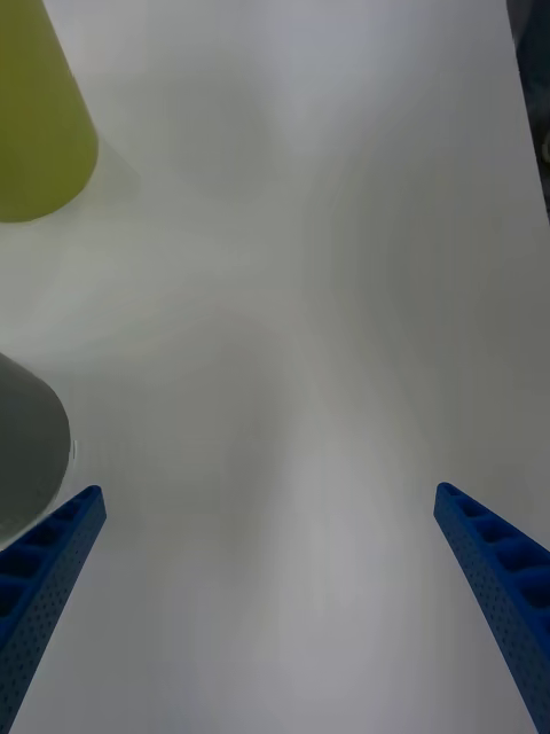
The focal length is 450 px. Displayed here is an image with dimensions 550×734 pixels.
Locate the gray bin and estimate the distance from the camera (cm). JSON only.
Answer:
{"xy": [23, 460], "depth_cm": 31.1}

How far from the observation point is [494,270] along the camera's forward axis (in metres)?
0.424

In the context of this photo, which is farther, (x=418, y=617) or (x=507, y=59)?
(x=507, y=59)

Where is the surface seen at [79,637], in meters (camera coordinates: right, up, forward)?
(-0.150, -0.207, 0.345)

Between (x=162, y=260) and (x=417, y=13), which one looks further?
(x=417, y=13)

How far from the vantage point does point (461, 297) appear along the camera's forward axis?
416 mm

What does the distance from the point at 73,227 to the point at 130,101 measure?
16.4 cm

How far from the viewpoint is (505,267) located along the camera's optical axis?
1.391 ft

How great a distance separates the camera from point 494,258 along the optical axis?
42.7 cm

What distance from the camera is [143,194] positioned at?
45.6cm

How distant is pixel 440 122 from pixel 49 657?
0.610m

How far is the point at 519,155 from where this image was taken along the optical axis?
1.508ft

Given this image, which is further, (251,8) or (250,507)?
(251,8)

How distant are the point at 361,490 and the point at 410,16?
0.533 metres

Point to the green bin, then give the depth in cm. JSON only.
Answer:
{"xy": [34, 115], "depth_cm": 35.8}

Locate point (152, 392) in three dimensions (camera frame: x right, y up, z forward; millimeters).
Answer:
(-106, -21, 397)

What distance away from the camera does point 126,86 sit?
1.627ft

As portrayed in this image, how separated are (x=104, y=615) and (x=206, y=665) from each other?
0.088 metres

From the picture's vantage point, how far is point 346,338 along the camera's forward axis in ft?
1.333
